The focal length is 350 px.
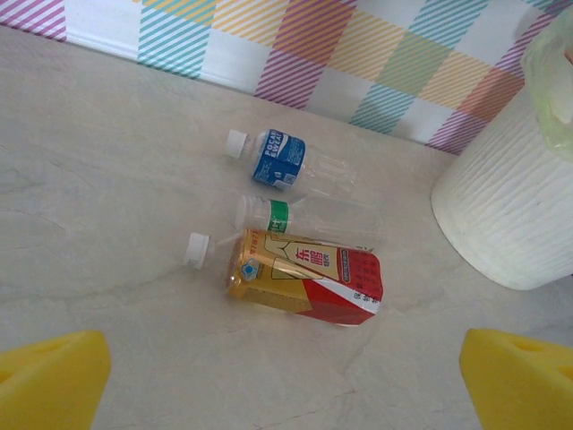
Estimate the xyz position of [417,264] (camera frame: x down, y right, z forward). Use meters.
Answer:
(0.064, 0.178, 0.459)

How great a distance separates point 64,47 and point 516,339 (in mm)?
554

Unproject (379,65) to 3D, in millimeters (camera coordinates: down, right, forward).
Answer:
(-231, 150, 537)

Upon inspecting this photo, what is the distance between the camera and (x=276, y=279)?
0.298m

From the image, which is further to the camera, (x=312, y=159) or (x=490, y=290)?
(x=490, y=290)

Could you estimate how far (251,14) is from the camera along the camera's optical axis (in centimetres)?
46.0

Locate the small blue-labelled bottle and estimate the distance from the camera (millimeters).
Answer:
(279, 160), 397 millimeters

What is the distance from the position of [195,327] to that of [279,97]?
0.392 meters

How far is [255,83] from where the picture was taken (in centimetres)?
53.9

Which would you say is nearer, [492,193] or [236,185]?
[236,185]

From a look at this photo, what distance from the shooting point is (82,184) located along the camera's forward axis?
0.344 m

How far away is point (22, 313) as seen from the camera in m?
0.261

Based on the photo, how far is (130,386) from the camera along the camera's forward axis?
26.0 centimetres

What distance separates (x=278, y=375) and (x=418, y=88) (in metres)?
0.497

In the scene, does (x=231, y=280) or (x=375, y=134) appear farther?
(x=375, y=134)

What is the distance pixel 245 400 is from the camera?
0.932 ft

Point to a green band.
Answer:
[278,216]

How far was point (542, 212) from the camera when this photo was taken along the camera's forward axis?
40.7cm

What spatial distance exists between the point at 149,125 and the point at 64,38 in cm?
17.9
